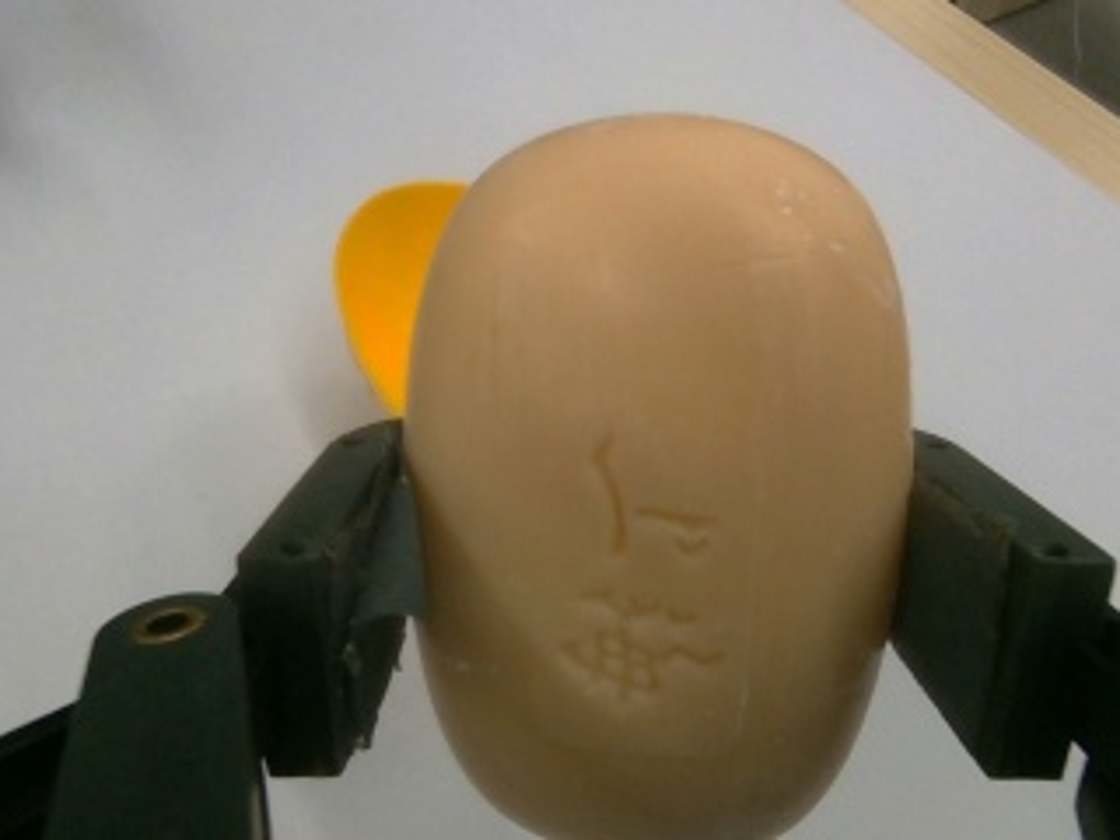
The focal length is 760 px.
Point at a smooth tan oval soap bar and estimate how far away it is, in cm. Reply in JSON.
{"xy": [659, 421], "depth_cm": 7.4}
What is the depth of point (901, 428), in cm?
8.2
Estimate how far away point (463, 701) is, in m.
0.087
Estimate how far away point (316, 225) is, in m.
0.286
